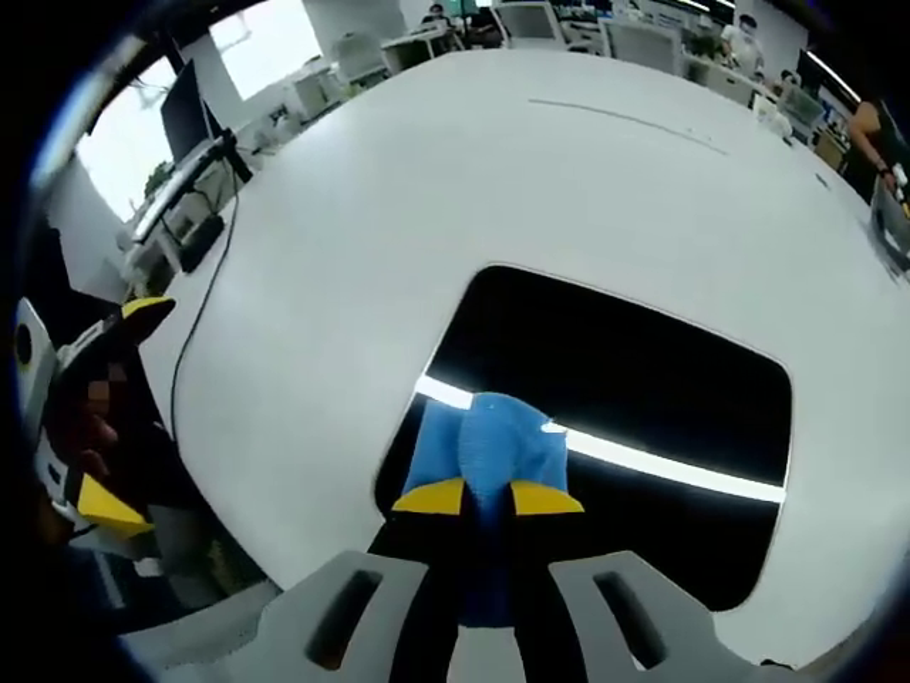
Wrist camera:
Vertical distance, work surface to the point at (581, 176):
0 mm.
